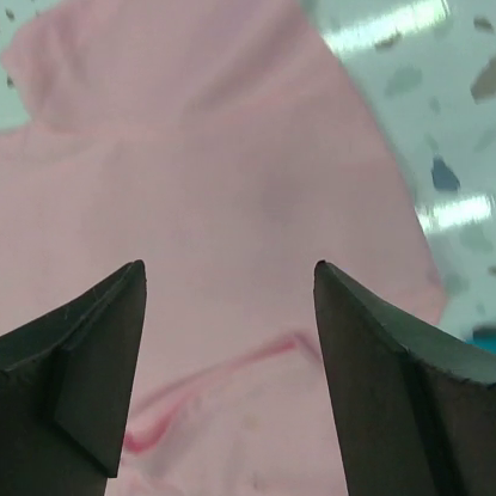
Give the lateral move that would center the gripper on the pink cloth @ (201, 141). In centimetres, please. 1.7 cm to the left to line up with the pink cloth @ (201, 141).
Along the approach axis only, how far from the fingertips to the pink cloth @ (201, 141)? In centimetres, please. Estimated 12.6 cm.
